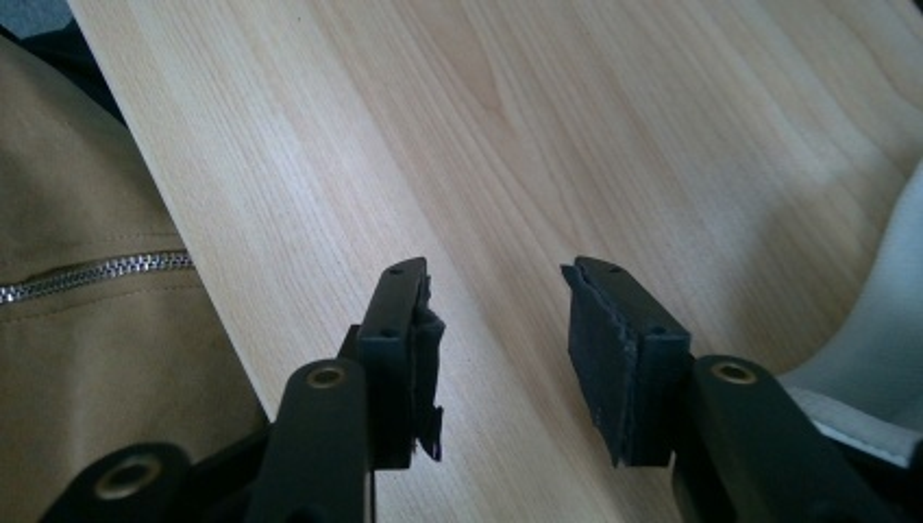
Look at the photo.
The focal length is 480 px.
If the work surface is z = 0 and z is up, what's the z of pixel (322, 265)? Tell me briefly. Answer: Its height is 0.000 m.
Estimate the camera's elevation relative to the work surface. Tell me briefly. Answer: It's 0.156 m up.
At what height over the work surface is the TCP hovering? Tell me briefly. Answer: The tips are 0.043 m up.
